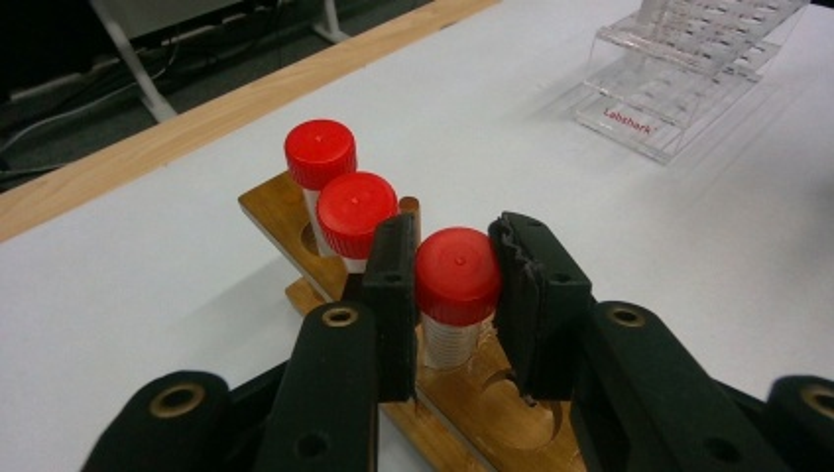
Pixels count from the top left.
What gripper opening do I need for the red screw cap at pixel 357,199 (mm)? Just the number.
14
please estimate depth for the red screw cap at pixel 357,199
Measure in mm. Just the number.
94
